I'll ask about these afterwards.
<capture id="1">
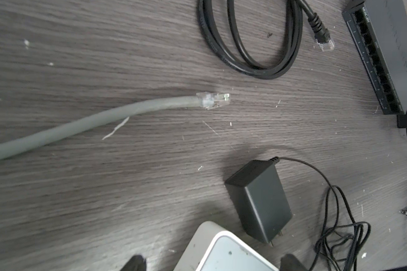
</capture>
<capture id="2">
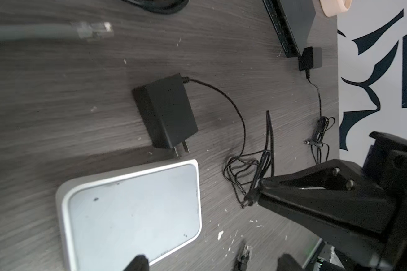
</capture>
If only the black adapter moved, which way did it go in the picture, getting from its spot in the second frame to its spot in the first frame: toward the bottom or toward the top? toward the bottom
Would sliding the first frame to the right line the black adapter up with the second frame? no
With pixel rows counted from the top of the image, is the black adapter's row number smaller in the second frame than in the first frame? yes
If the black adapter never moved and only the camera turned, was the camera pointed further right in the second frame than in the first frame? yes
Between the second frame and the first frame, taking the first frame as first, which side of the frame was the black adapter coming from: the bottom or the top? the bottom
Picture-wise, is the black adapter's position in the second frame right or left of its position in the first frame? left
